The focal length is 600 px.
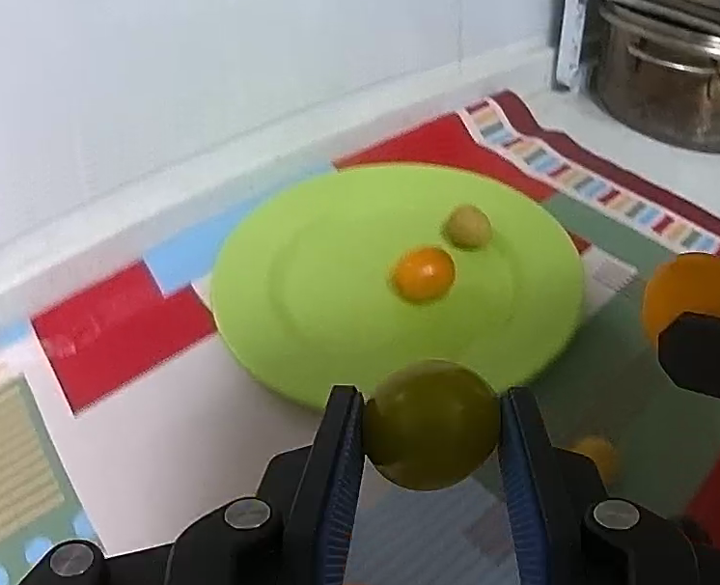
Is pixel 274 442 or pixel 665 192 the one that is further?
pixel 665 192

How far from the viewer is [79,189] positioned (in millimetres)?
338

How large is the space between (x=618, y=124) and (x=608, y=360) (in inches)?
12.07

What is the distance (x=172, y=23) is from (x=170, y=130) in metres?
0.070

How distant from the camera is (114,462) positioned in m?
0.278

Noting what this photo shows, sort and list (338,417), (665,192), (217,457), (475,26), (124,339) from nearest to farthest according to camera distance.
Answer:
(338,417)
(217,457)
(124,339)
(665,192)
(475,26)

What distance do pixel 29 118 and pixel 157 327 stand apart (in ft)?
0.478

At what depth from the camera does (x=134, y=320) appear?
34.5 centimetres

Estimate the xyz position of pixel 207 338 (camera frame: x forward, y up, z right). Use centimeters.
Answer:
(33.8, -2.7, -9.0)

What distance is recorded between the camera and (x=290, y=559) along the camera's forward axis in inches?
3.03

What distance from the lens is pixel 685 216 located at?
1.309ft

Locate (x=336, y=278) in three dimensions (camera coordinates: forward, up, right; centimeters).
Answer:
(36.2, 0.8, -1.5)

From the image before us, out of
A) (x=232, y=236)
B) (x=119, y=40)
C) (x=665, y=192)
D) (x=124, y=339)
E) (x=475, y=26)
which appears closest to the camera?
(x=119, y=40)

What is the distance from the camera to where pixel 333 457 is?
0.334 ft

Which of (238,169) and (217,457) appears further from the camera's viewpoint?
(238,169)

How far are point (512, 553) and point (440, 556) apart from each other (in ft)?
0.101

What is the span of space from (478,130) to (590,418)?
0.285 m

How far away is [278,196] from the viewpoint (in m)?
0.403

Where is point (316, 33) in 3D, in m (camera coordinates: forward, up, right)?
(0.387, 0.180, -0.034)

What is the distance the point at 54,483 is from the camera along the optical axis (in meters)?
0.268

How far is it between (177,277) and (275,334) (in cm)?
9.0

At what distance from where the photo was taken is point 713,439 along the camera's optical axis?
25.9cm

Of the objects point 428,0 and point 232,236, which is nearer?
point 232,236
